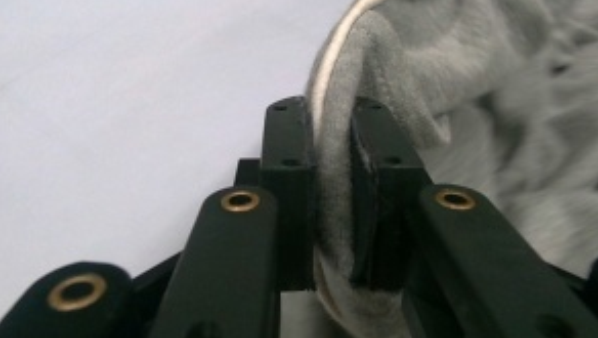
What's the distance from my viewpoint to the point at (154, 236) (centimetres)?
Maybe 16.2 centimetres.

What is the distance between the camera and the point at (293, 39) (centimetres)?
Looks like 22.8 centimetres.

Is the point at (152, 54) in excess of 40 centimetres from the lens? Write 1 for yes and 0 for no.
0

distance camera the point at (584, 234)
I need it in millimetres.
140 millimetres, roughly.

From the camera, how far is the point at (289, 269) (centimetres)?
Roughly 8.6 centimetres from the viewpoint.

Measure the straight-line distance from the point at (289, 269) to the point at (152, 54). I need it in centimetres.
Straight line: 16.7 centimetres.

